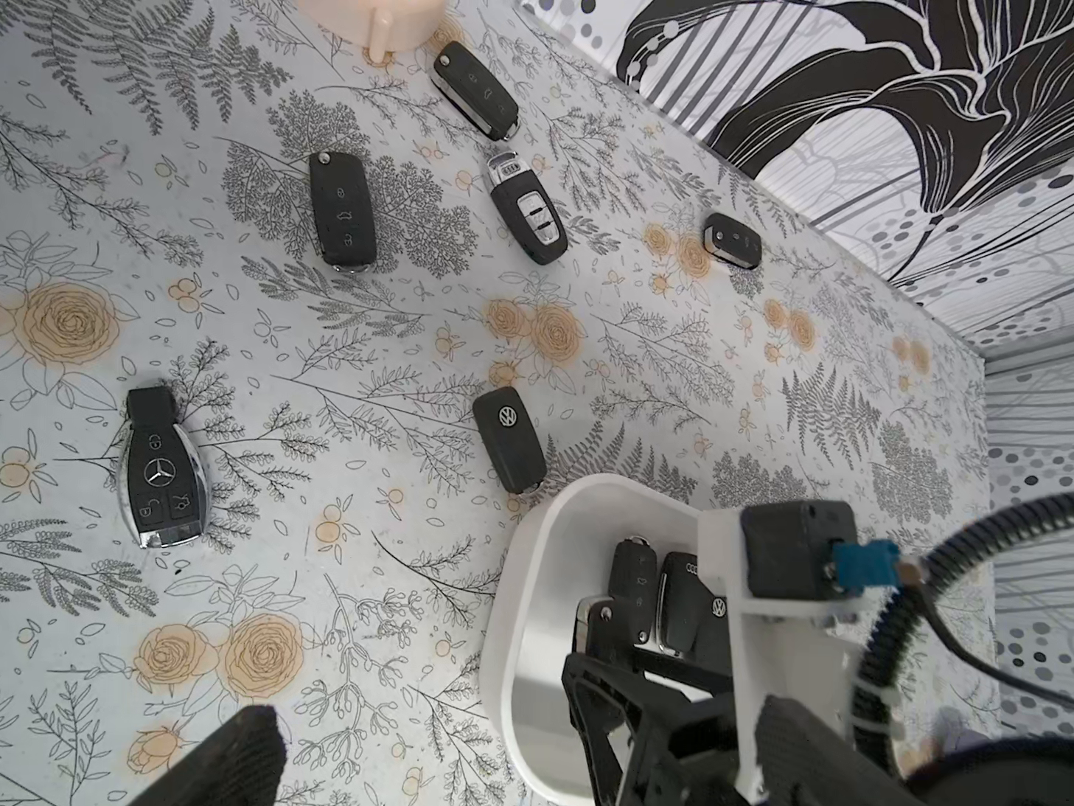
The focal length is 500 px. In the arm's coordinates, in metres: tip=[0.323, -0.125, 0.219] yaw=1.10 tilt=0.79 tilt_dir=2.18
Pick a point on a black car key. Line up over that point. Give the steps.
Black car key: at (343, 212)
Spot straight below the gripper: (347, 612)
Gap right in the picture ≈ -0.019 m
Gap up in the picture ≈ 0.217 m
Picture right, in the arm's axes = (cos(yaw), sin(yaw)) = (cos(1.10), sin(1.10)) = (0.454, 0.891)
Picture up, in the arm's axes = (-sin(yaw), cos(yaw)) = (-0.891, 0.454)
Move = gap right · picture right + gap up · picture up = -0.019 · (0.454, 0.891) + 0.217 · (-0.891, 0.454) = (-0.202, 0.082) m
Goal = tip + move = (0.323, -0.125) + (-0.202, 0.082) = (0.121, -0.043) m
Length of the move = √((-0.202)² + 0.082²) = 0.218 m
Lined up before the move (within 0.02 m)? 0.218 ≥ 0.02, so no
